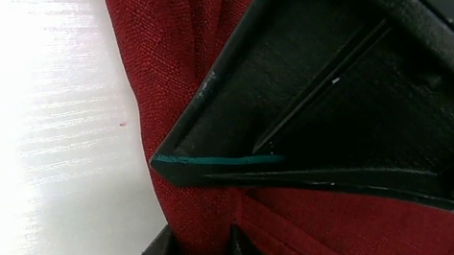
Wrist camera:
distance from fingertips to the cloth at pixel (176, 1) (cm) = 8.4
